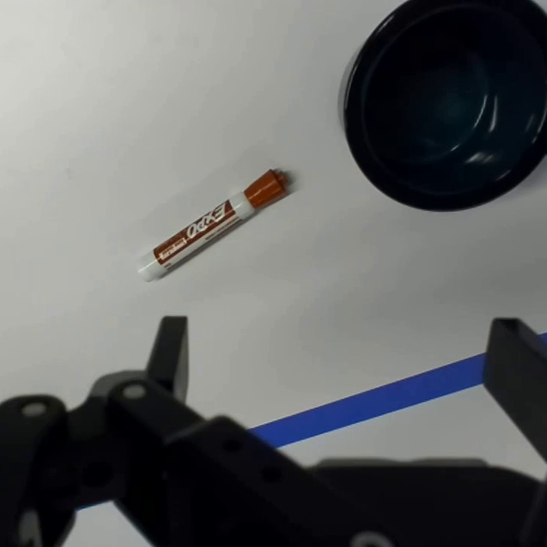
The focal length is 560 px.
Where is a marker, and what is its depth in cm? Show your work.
Pixel: (214, 226)
Opposite edges: (139, 273), (288, 176)
Size in pixels = √((288 - 139)² + (273 - 176)²) = 178 px
Real size ≈ 12.6 cm
Depth = focal length · real size / size in pixels = 560 · 12.6 / 178 = 39.6 cm
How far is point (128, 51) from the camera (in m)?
0.355
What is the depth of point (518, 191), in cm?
36.0
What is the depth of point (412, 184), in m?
0.284
